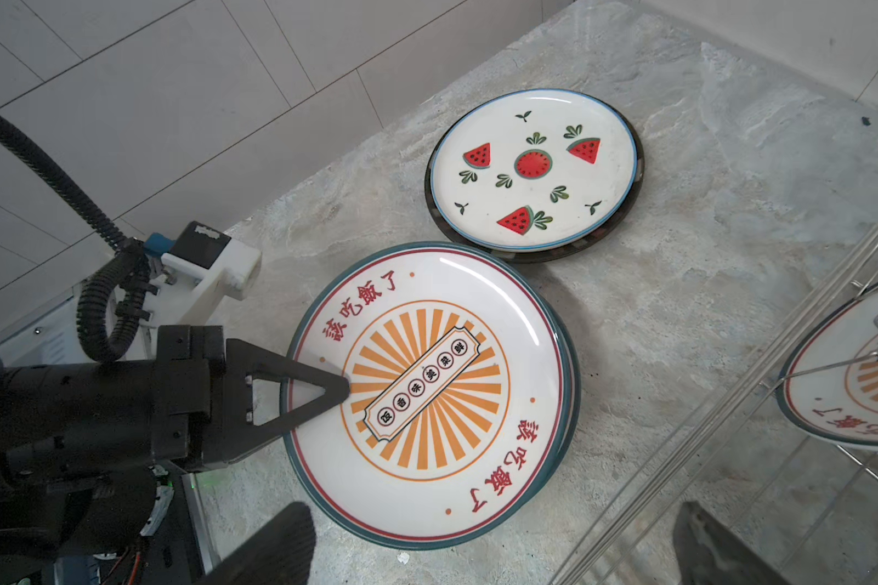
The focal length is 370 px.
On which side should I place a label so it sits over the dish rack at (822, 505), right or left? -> right
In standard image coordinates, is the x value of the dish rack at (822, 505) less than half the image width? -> no
